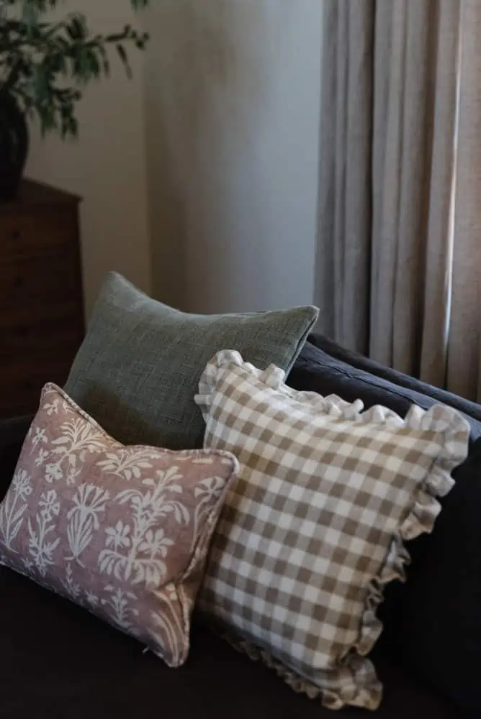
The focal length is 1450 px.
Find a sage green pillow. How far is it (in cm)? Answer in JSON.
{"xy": [166, 361], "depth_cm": 281.8}
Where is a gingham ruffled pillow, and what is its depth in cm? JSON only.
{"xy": [317, 520], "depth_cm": 243.2}
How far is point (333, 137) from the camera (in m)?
3.495
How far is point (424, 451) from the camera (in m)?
2.399
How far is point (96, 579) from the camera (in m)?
2.546
